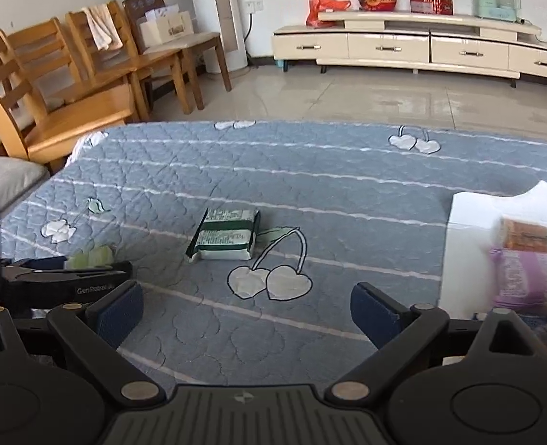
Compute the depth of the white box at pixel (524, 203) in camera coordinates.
0.274 m
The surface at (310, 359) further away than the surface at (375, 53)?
no
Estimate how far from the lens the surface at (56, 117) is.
1.014 m
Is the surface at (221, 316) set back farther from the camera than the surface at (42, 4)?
no
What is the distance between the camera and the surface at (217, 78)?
2.463 m
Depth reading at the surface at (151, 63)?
1.589 m
